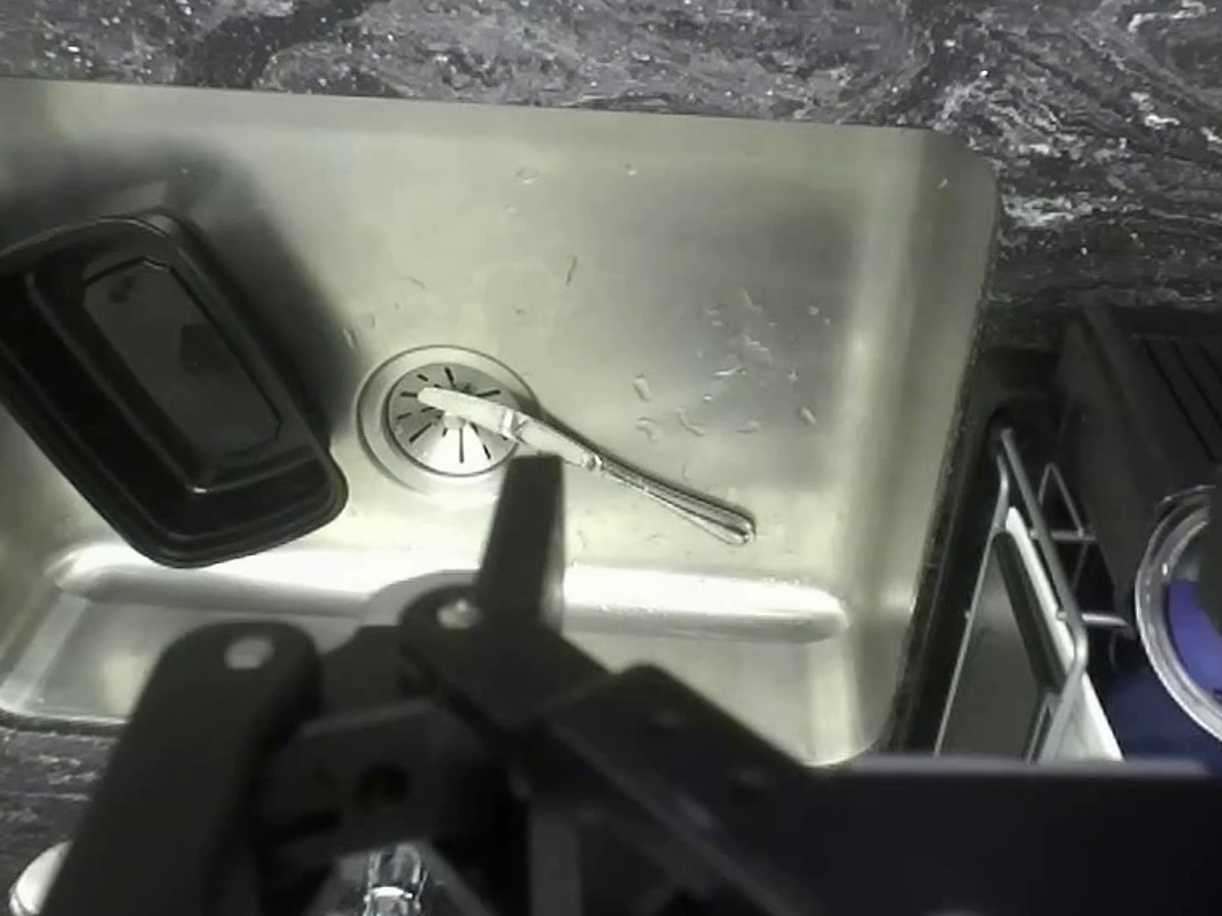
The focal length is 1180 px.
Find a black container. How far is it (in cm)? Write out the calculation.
Pixel: (140, 379)
Edge pixels: (45, 233), (256, 549)
Size in pixels = sqrt((256 - 45)^2 + (549 - 233)^2) = 380 px
Real size ≈ 21.6 cm
Distance from the camera = focal length * real size / size in pixels = 1180 * 21.6 / 380 = 67.1 cm
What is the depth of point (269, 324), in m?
0.689
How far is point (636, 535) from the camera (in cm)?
77.5
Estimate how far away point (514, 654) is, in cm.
10.8
